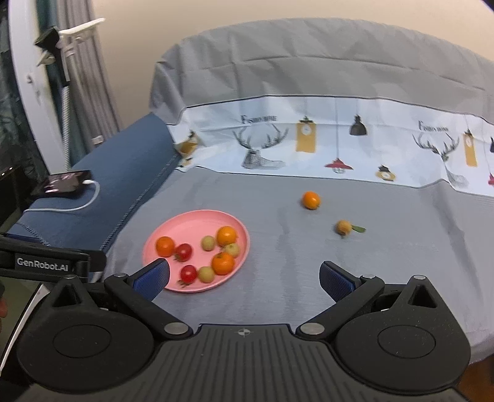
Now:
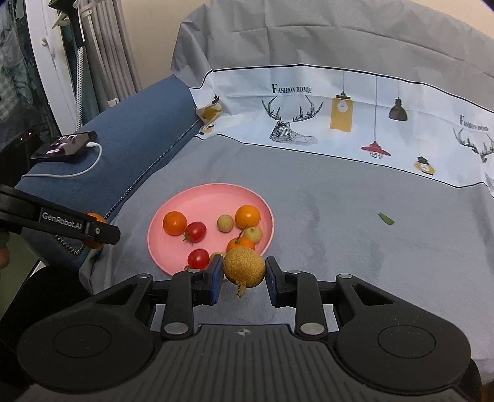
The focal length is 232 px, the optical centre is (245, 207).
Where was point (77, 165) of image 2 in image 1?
[76, 200]
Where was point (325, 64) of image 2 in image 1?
[288, 92]
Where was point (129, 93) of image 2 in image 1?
[111, 128]
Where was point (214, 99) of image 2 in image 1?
[190, 134]
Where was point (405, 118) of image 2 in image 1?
[365, 133]
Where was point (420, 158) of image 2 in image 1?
[381, 167]
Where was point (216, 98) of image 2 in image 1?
[192, 133]
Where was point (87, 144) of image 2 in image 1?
[84, 182]
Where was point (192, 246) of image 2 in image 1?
[181, 264]
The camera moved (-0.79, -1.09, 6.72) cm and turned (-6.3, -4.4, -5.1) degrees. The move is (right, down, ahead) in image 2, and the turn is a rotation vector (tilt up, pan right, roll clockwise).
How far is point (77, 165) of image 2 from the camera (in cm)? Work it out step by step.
In image 1: (76, 200)
Lens distortion: too large to triangulate
Depth ~ 31.2 cm
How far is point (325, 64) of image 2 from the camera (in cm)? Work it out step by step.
In image 1: (288, 92)
Lens distortion: too large to triangulate
Depth ~ 52.3 cm
